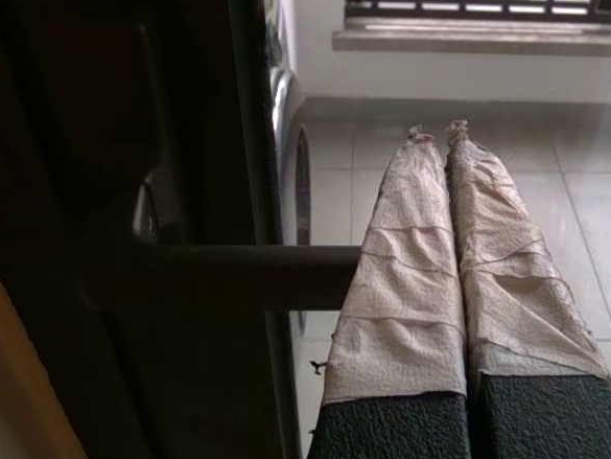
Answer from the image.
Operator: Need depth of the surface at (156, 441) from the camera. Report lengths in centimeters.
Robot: That's 35.2 cm.
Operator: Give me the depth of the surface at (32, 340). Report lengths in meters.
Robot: Roughly 0.280 m from the viewpoint.
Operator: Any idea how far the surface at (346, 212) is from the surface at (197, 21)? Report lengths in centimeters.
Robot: Just about 168.1 cm.
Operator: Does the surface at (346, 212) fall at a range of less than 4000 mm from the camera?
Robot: yep
